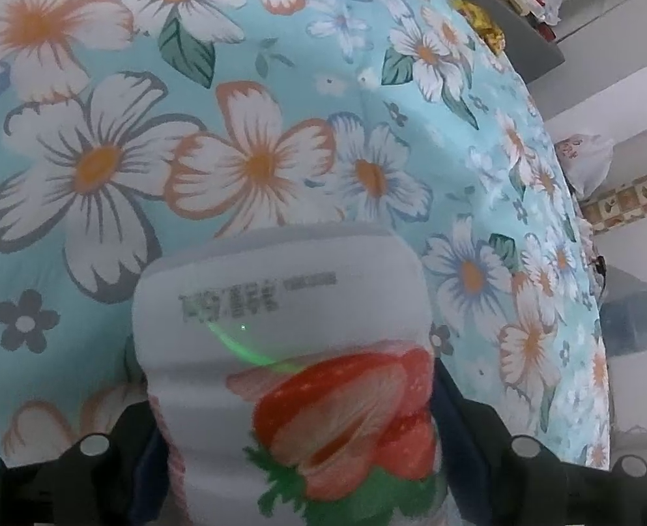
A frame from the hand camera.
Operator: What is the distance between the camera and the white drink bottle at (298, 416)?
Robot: 2.2 inches
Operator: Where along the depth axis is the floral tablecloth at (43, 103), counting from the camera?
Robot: 3.8 inches
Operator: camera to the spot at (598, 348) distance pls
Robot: 11.0 inches
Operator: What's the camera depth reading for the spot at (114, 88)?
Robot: 4.4 inches
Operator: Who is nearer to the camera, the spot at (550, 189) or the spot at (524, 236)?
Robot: the spot at (524, 236)
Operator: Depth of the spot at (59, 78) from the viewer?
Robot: 4.0 inches
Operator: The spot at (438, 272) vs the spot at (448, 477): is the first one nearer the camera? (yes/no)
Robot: no
